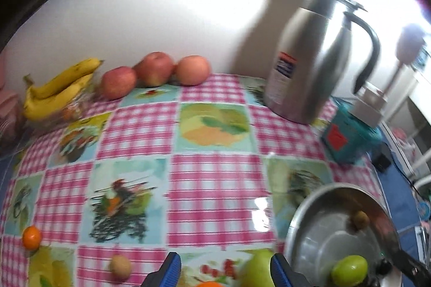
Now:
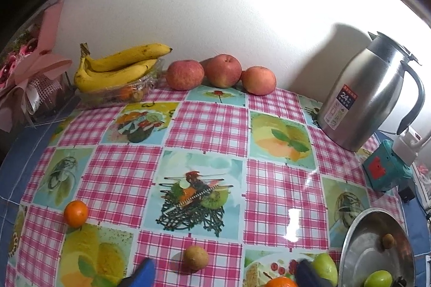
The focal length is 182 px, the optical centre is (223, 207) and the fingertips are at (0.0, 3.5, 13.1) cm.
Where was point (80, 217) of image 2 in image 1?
[34, 240]
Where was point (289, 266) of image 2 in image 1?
[223, 267]
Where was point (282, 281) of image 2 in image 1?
out of view
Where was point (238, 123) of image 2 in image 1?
[165, 120]
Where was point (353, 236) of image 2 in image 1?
[307, 221]
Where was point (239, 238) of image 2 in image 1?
[162, 242]
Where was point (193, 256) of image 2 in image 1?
[115, 266]
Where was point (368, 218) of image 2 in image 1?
[328, 198]
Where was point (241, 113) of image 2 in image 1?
[170, 108]
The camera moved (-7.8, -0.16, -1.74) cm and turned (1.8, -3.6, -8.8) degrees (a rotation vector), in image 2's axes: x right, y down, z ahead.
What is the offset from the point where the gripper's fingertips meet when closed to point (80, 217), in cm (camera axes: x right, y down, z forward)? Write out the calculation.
In image 1: (34, 240)
Lens distortion: too large to triangulate
Depth by eye ≈ 17.4 cm
Right of the camera ≈ -17.8 cm
Down from the camera ≈ 1.2 cm
Offset = (right, down, depth) − fingertips = (-17.8, 1.2, 17.4) − (0.0, 3.5, 13.1) = (-17.8, -2.3, 4.3) cm
Would the fingertips close on that exact spot? no
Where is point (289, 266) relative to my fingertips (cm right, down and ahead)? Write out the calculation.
In image 1: (223, 267)
Lens distortion: too large to triangulate
Depth by eye ≈ 20.2 cm
Right of the camera ≈ 7.9 cm
Down from the camera ≈ 7.2 cm
Offset = (right, down, depth) − fingertips = (7.9, 7.2, 20.2) − (0.0, 3.5, 13.1) = (7.9, 3.7, 7.1) cm
Would the fingertips close on that exact spot? no
